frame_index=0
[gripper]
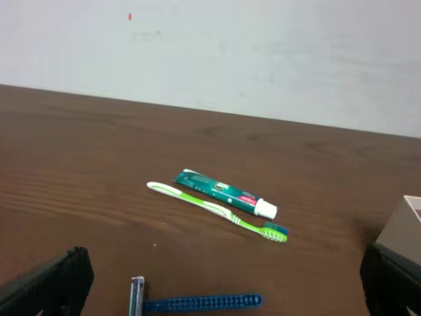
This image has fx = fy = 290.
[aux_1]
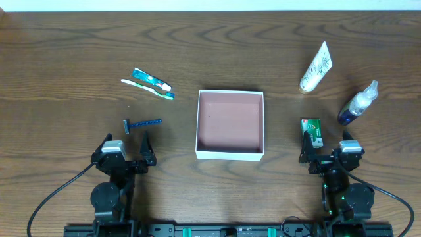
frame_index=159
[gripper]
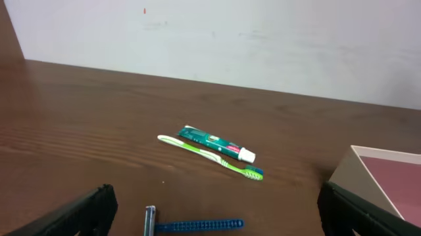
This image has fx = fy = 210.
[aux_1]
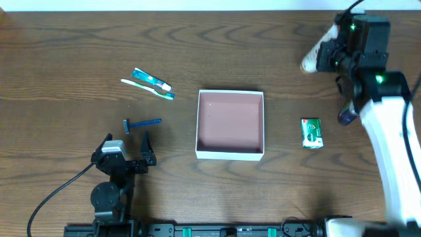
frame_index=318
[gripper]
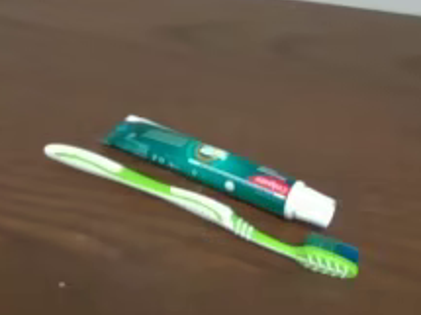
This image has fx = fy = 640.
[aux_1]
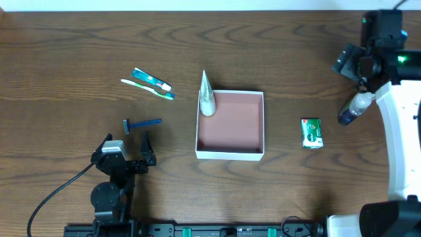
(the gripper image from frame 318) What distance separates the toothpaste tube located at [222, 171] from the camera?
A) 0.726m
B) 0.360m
B
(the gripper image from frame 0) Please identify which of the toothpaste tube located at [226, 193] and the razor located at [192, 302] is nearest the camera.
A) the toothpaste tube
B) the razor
B
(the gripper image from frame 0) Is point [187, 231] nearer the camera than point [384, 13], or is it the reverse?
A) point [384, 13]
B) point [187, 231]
B
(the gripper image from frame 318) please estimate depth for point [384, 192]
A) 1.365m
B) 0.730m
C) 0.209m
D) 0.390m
D
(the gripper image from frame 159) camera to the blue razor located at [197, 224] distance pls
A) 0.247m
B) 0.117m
A
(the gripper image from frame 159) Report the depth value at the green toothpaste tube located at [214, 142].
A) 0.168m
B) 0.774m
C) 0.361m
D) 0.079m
C
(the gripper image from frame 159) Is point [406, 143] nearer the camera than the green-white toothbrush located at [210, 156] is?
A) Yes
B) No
B
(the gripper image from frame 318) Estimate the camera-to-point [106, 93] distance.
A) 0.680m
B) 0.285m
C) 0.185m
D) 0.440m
D
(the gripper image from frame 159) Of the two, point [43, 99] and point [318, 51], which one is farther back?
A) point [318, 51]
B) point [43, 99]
A
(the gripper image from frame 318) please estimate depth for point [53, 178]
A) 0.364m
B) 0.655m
A
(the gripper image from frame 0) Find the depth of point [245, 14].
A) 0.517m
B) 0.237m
A
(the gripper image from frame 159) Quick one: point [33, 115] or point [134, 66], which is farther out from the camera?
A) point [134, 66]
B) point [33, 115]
A
